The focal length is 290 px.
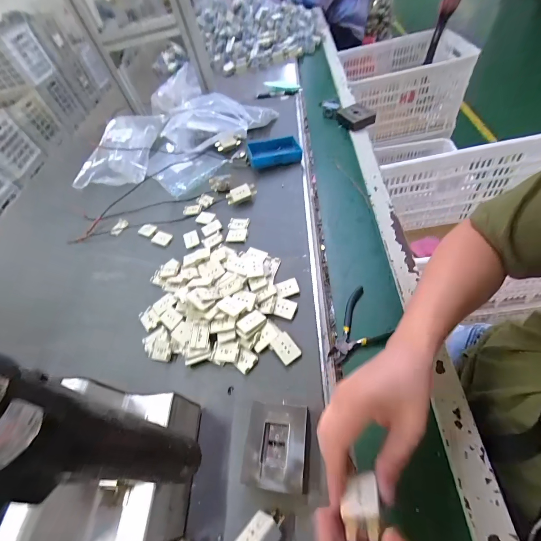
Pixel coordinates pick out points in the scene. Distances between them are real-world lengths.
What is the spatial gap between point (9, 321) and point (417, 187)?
41.72 inches

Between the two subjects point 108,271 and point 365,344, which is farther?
point 108,271

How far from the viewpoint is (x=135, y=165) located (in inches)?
26.97

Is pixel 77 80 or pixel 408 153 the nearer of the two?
pixel 408 153

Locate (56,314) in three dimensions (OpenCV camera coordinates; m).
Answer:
(-0.392, 0.080, 0.524)

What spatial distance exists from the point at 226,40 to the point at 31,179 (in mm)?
1537

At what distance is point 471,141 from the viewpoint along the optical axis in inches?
86.90

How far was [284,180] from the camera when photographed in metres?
0.595

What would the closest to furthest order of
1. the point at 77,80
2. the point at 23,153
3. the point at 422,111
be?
the point at 422,111 → the point at 23,153 → the point at 77,80

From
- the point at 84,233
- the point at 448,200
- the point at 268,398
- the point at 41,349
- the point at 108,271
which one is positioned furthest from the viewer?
the point at 448,200

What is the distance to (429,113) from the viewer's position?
1.333 meters

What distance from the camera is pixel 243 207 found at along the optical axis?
1.880ft

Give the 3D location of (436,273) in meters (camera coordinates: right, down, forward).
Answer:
(0.184, 0.004, 0.317)

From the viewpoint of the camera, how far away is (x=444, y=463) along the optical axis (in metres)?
0.311

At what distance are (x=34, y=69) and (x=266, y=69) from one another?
1736 millimetres

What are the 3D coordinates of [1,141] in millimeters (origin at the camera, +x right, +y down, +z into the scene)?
(-1522, -729, 1626)

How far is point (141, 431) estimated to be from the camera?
18.4cm

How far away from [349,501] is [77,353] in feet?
1.453

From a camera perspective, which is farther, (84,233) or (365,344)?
(84,233)

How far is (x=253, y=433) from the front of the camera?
0.321 m

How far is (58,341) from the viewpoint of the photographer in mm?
483

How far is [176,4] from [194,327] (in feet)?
2.543

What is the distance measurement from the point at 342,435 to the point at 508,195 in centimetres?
32.3
